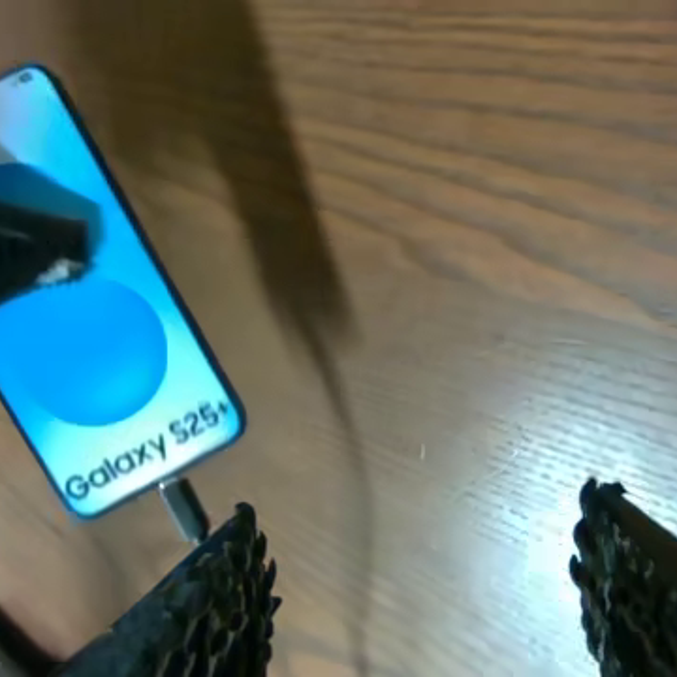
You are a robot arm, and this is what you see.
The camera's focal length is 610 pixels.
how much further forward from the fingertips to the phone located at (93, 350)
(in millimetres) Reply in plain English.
Roughly 130 millimetres ahead of the tips.
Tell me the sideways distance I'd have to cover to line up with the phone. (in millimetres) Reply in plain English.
It's 115 millimetres to the left.
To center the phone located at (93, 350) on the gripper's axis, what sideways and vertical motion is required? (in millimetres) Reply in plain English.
It's 115 millimetres to the left and 27 millimetres down.
